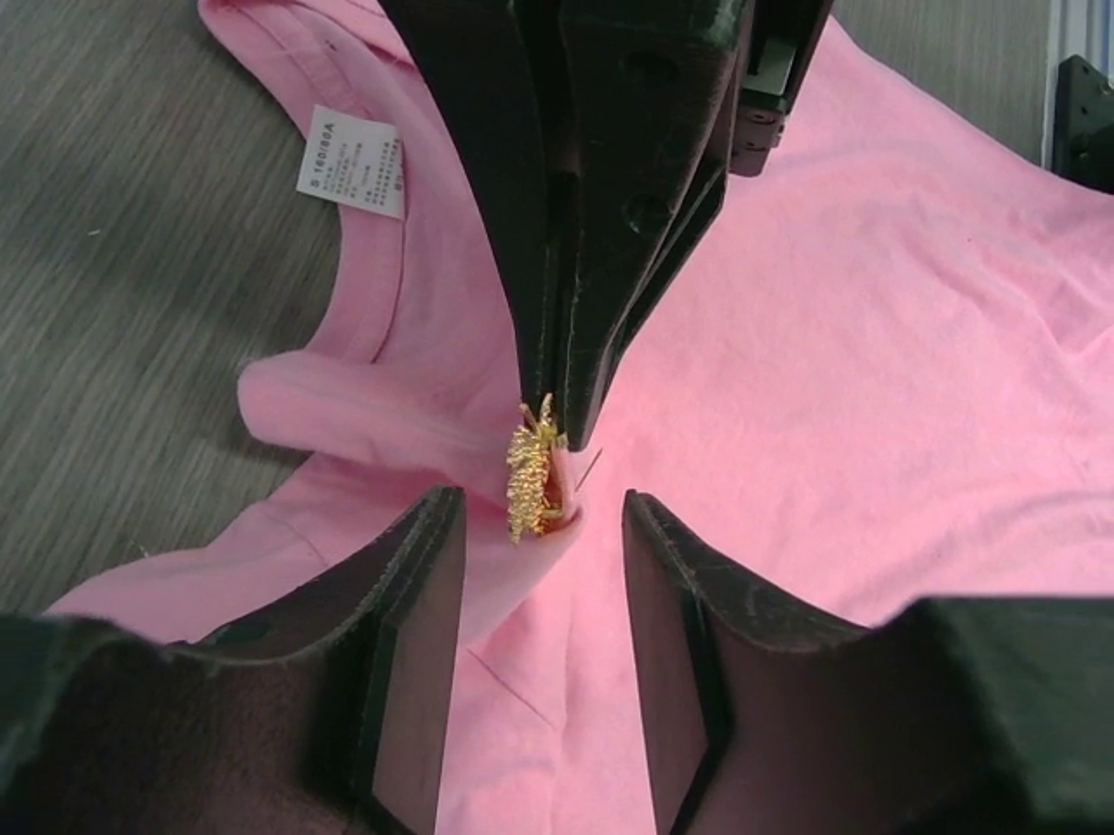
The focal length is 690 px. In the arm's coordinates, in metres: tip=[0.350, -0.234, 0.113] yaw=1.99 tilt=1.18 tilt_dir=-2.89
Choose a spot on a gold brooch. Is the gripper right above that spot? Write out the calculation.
Gold brooch: pixel (535, 508)
Where the gripper would land: (519, 513)
Gap right in the picture ≈ 0.005 m
Gap up in the picture ≈ 0.002 m
Picture right, in the arm's axes = (cos(yaw), sin(yaw)) = (cos(1.99), sin(1.99)) = (-0.407, 0.913)
Picture up, in the arm's axes = (-sin(yaw), cos(yaw)) = (-0.913, -0.407)
Move = gap right · picture right + gap up · picture up = 0.005 · (-0.407, 0.913) + 0.002 · (-0.913, -0.407) = (-0.004, 0.004) m
Goal = tip + move = (0.350, -0.234) + (-0.004, 0.004) = (0.346, -0.230) m
Length of the move = √((-0.004)² + 0.004²) = 0.006 m
Lined up (within 0.02 m)? 0.006 < 0.02, so yes
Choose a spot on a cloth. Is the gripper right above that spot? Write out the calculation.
Cloth: pixel (864, 392)
Where the gripper would land: (519, 513)
Gap right in the picture ≈ 0.202 m
Gap up in the picture ≈ 0.078 m
Picture right, in the arm's axes = (cos(yaw), sin(yaw)) = (cos(1.99), sin(1.99)) = (-0.407, 0.913)
Picture up, in the arm's axes = (-sin(yaw), cos(yaw)) = (-0.913, -0.407)
Move = gap right · picture right + gap up · picture up = 0.202 · (-0.407, 0.913) + 0.078 · (-0.913, -0.407) = (-0.153, 0.153) m
Goal = tip + move = (0.350, -0.234) + (-0.153, 0.153) = (0.197, -0.081) m
Length of the move = √((-0.153)² + 0.153²) = 0.216 m
Lined up (within 0.02 m)? 0.216 ≥ 0.02, so no
